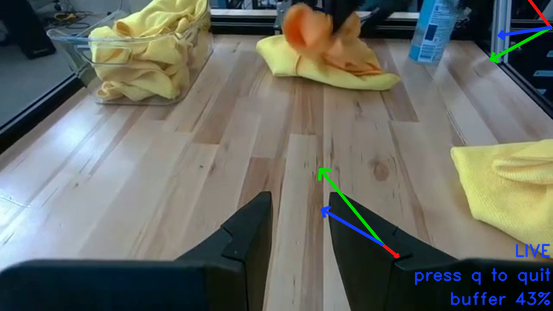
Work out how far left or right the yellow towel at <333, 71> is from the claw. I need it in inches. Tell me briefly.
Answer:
2.9 inches right or so.
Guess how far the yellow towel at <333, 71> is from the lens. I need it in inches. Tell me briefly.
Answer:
Depth: 17.3 inches.
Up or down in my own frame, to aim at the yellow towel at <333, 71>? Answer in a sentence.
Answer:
I'd say up.
